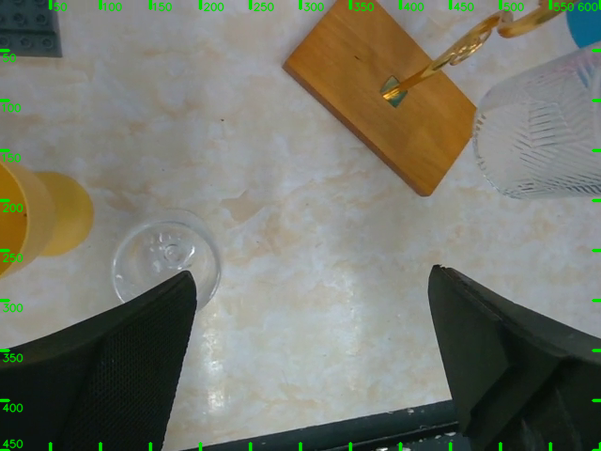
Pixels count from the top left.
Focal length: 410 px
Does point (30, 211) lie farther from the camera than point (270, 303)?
no
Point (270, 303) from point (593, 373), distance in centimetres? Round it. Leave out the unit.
38
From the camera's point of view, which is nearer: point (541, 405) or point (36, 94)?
point (541, 405)
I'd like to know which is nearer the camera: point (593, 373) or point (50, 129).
point (593, 373)
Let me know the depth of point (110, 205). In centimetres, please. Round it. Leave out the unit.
39
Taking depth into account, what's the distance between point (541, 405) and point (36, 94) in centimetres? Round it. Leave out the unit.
43
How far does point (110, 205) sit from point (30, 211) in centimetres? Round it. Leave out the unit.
16
